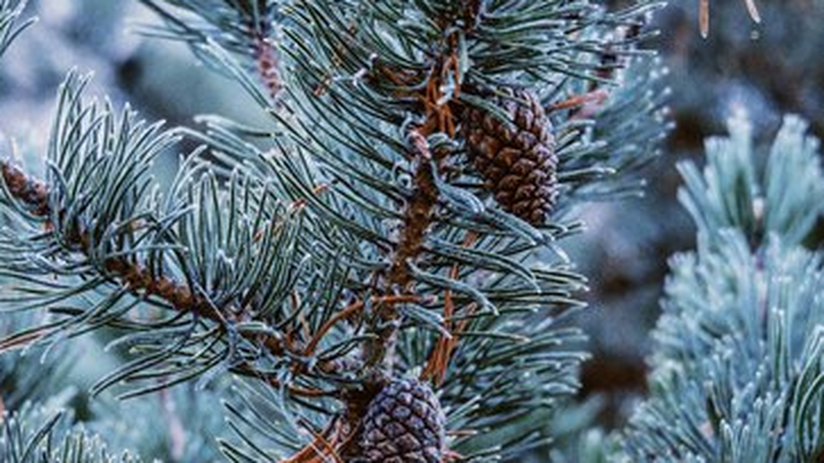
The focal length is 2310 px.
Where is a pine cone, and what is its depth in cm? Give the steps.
Position in the image: (514, 153)
Edge pixels: (495, 94), (539, 223)
Span in pixels = sqrt((539 - 495)^2 + (223 - 94)^2) = 136 px
True span: about 4.5 cm
Distance from the camera = focal length * true span / span in pixels = 2310 * 4.5 / 136 = 76.4 cm
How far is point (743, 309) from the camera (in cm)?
97.0
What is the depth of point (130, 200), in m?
0.750
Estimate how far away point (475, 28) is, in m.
0.729
